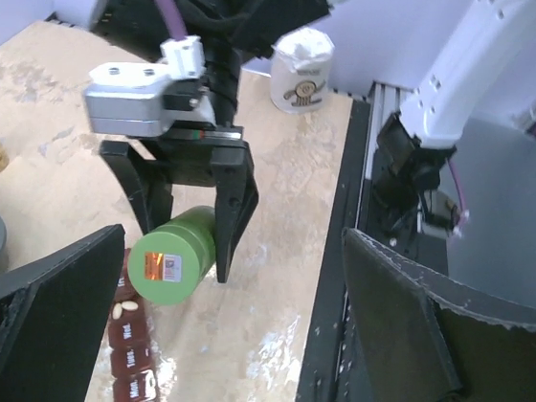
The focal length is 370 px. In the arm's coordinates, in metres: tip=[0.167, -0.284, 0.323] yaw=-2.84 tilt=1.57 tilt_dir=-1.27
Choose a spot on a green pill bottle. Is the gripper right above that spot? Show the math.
Green pill bottle: pixel (172, 257)
Going straight down, the gripper lands at: (230, 400)
Offset right in the image ≈ -0.039 m
Offset up in the image ≈ 0.040 m
Image right, in the arm's axes = (cos(yaw), sin(yaw)) = (cos(-2.84), sin(-2.84)) = (-0.955, -0.297)
Image up, in the arm's axes = (-sin(yaw), cos(yaw)) = (0.297, -0.955)
Move = offset right · image right + offset up · image up = -0.039 · (-0.955, -0.297) + 0.040 · (0.297, -0.955) = (0.049, -0.027) m
Target = tip + move = (0.167, -0.284) + (0.049, -0.027) = (0.216, -0.311) m
Length of the move = √(0.049² + (-0.027)²) = 0.056 m
Lined up (within 0.02 m)? 0.056 ≥ 0.02, so no
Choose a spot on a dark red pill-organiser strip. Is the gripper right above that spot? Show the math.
Dark red pill-organiser strip: pixel (132, 359)
Going straight down, the gripper lands at: (230, 400)
Offset right in the image ≈ -0.100 m
Offset up in the image ≈ 0.031 m
Image right, in the arm's axes = (cos(yaw), sin(yaw)) = (cos(-2.84), sin(-2.84)) = (-0.955, -0.297)
Image up, in the arm's axes = (-sin(yaw), cos(yaw)) = (0.297, -0.955)
Move = offset right · image right + offset up · image up = -0.100 · (-0.955, -0.297) + 0.031 · (0.297, -0.955) = (0.105, 0.000) m
Target = tip + move = (0.167, -0.284) + (0.105, 0.000) = (0.272, -0.284) m
Length of the move = √(0.105² + 0.000²) = 0.105 m
Lined up (within 0.02 m)? 0.105 ≥ 0.02, so no
